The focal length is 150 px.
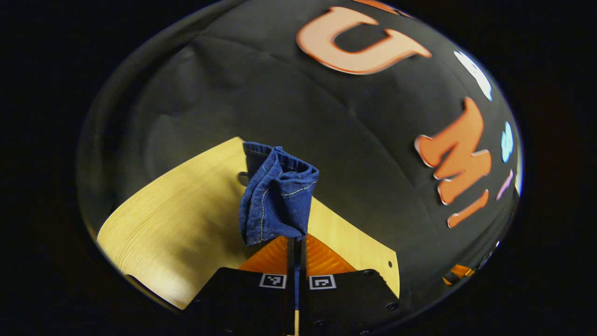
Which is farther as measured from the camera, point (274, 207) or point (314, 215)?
point (314, 215)

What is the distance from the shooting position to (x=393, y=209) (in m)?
0.480

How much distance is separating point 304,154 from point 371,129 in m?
0.218

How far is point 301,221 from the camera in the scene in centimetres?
11.4

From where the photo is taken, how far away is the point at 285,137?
438 millimetres

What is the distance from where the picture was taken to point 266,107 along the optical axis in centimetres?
38.0

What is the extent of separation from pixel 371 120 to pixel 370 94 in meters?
0.074

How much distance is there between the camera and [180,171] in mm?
292

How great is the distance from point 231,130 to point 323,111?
317 mm

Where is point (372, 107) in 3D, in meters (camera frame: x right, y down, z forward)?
(0.182, -0.179, 0.299)

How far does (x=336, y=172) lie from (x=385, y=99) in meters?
0.290

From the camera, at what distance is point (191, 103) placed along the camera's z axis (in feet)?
1.178

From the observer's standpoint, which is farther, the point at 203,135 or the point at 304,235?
the point at 203,135

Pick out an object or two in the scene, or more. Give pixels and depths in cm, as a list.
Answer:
- wooden table (177, 228): 20.0 cm

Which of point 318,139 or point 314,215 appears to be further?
point 314,215

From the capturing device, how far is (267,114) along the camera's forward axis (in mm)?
395

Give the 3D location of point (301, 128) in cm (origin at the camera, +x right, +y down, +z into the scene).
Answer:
(0.8, -14.0, 40.2)

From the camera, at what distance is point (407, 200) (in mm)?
432
